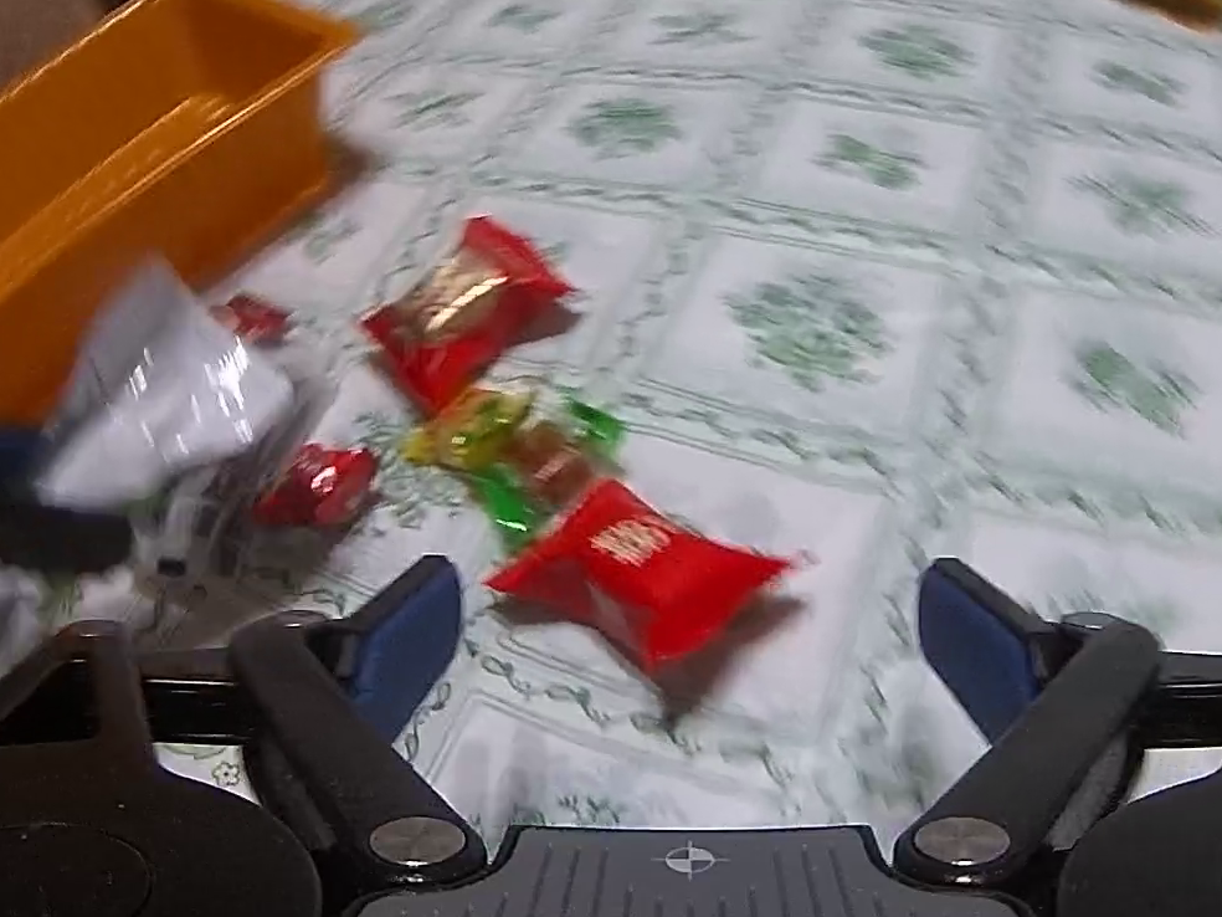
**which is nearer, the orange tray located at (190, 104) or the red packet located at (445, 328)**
The red packet is nearer.

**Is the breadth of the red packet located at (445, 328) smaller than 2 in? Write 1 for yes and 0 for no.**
1

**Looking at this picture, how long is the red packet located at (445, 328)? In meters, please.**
That's around 0.060 m.

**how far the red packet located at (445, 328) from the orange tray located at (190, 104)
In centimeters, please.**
Just about 29.9 cm.

